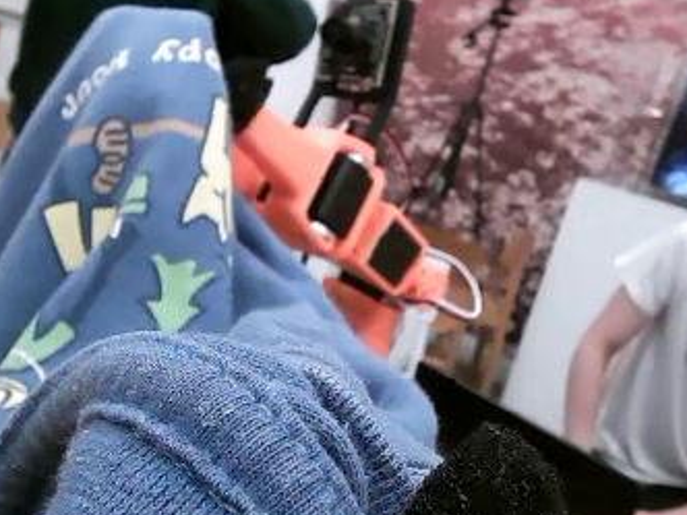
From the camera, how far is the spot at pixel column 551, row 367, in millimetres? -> 1813 mm.
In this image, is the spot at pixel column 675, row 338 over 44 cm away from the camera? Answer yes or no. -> Yes.
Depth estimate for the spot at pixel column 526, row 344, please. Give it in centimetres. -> 184 cm.
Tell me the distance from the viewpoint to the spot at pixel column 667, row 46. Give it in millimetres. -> 1713 mm.
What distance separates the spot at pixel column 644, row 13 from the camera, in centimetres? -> 170 cm.
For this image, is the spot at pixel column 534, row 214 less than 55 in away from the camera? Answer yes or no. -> No.
